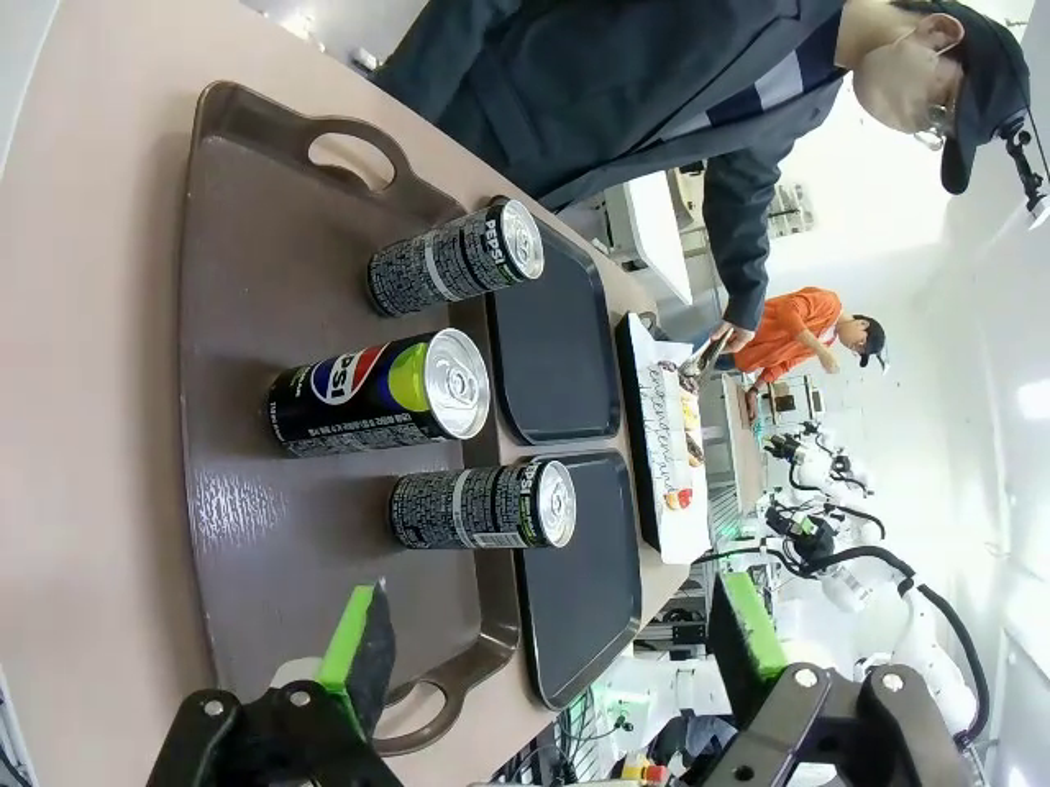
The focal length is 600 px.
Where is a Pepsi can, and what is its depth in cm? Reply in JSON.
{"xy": [379, 395], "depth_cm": 26.1}
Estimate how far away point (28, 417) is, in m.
0.189
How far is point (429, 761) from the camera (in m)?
0.376
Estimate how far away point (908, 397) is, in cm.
355.2
